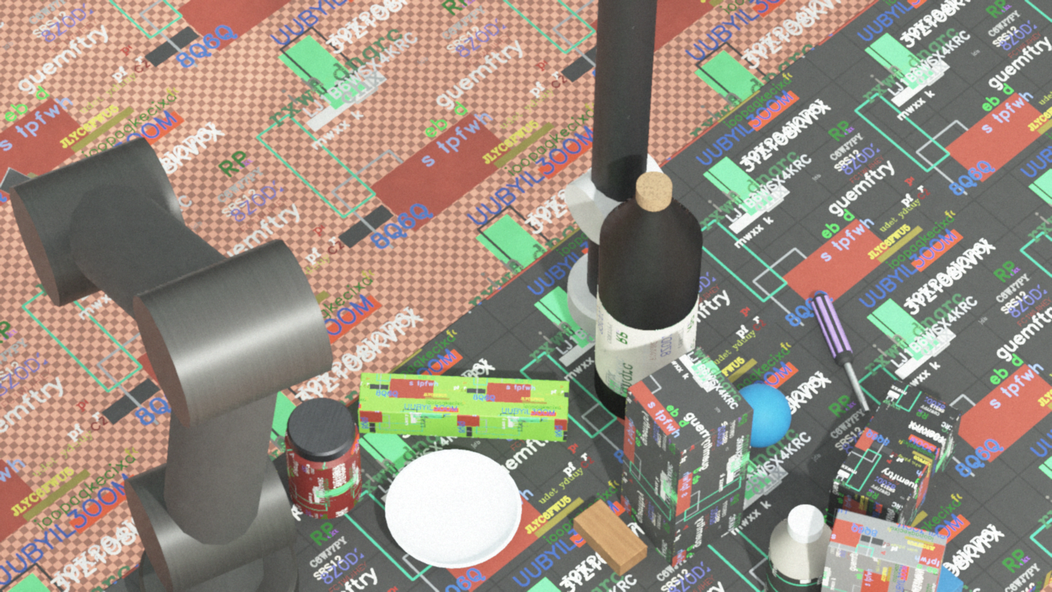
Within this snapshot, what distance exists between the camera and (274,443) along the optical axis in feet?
14.628

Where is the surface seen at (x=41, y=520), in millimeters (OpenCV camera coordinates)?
(-560, 260, 4401)

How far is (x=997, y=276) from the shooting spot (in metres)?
3.491

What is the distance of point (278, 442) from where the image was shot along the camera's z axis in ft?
14.630

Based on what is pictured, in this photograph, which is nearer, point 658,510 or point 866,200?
point 658,510

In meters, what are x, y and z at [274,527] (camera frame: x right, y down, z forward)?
(-0.209, 0.193, 3.166)

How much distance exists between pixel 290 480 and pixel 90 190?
0.414 m

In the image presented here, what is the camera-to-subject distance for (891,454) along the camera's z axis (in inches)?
129.87

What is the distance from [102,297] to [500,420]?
1302 mm

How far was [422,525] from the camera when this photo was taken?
334.1 centimetres

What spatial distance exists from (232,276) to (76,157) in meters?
1.976

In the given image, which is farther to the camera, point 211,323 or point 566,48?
point 566,48

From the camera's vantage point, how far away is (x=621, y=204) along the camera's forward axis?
3221mm

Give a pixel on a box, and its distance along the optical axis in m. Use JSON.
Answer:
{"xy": [685, 455], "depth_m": 3.168}

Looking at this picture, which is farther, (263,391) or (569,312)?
(569,312)

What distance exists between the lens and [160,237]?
9.443 feet

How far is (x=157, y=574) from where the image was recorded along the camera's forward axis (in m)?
3.217

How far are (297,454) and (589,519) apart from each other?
0.869ft
